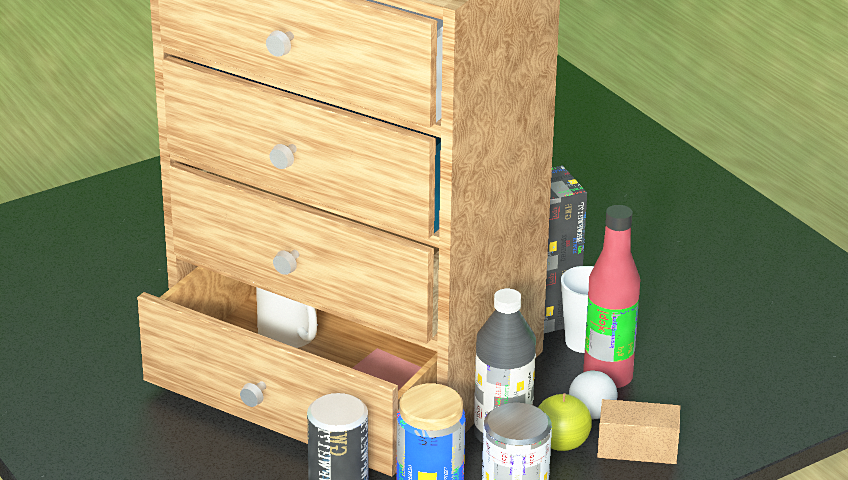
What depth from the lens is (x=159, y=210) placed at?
292.6 centimetres

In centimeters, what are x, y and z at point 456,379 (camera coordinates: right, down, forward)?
(3.7, 15.7, 246.1)

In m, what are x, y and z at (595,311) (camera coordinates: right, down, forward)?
(0.201, 0.084, 2.553)

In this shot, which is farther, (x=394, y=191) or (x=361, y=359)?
(x=361, y=359)

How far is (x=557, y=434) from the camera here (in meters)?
2.467

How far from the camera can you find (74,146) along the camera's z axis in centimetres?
435.3

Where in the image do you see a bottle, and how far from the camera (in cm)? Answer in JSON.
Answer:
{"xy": [503, 359], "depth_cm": 243.6}

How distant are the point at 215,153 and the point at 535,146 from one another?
0.360m

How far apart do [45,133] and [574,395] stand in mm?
2125

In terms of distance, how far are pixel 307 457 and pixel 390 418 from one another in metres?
0.145

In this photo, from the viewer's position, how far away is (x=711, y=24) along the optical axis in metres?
4.824

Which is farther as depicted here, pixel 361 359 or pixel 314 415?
pixel 361 359

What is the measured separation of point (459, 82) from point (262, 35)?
0.754ft

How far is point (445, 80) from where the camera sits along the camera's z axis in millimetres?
2237

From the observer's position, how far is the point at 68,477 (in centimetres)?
245.3

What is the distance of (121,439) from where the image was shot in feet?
8.240

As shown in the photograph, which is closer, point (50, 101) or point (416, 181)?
point (416, 181)

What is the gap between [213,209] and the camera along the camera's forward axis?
98.00 inches
